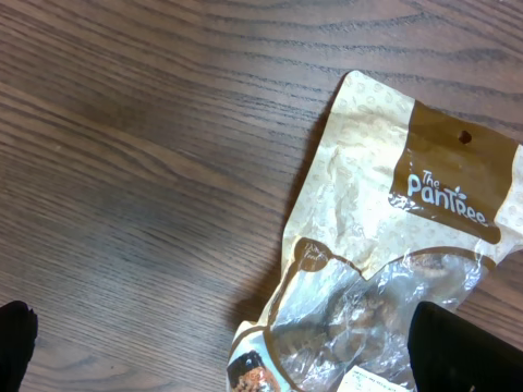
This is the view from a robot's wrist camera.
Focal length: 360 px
L/R offset from the jaws to the beige snack pouch: right 11.7 cm
the beige snack pouch forward separation from fingertips along the tool axis: 10.2 cm
axial distance tip to the brown header: 11.1 cm
